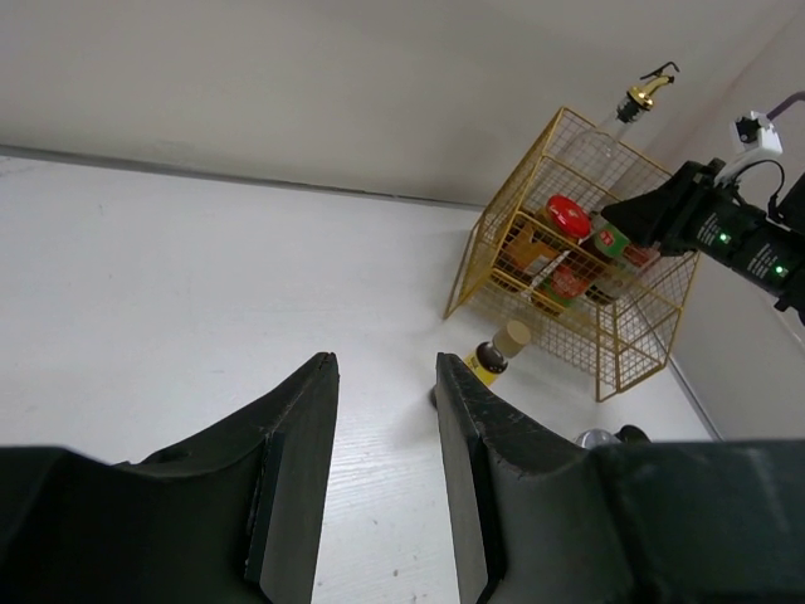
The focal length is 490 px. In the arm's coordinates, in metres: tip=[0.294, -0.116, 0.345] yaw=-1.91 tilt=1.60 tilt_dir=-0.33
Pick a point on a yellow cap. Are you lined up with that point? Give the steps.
Yellow cap: pixel (512, 339)
Going straight down, the gripper lands at: (228, 584)
Gap right in the picture ≈ 0.195 m
Gap up in the picture ≈ 0.194 m
Picture right, in the arm's axes = (cos(yaw), sin(yaw)) = (cos(-1.91), sin(-1.91)) = (-0.333, -0.943)
Picture up, in the arm's axes = (-sin(yaw), cos(yaw)) = (0.943, -0.333)
Move = gap right × picture right + gap up × picture up = 0.195 × (-0.333, -0.943) + 0.194 × (0.943, -0.333) = (0.118, -0.248) m
Goal = tip + move = (0.294, -0.116) + (0.118, -0.248) = (0.412, -0.364) m
Distance to move = √(0.118² + (-0.248)²) = 0.275 m
Lined up (within 0.02 m)? 0.275 ≥ 0.02, so no
